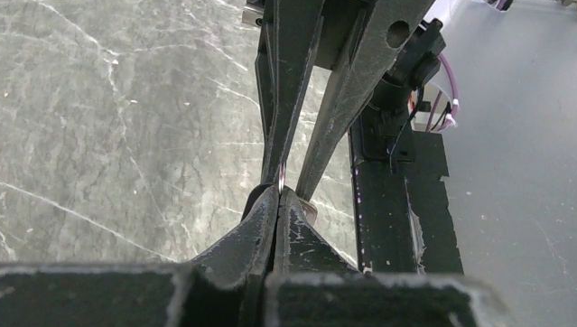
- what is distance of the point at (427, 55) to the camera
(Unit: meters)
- 0.418 m.
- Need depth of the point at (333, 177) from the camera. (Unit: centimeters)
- 47.8 cm.
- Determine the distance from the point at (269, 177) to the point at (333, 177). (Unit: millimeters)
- 326 mm.
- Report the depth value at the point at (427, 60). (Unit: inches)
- 16.6 in.
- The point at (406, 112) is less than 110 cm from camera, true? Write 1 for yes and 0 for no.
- 1
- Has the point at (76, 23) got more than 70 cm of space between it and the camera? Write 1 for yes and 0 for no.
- 0
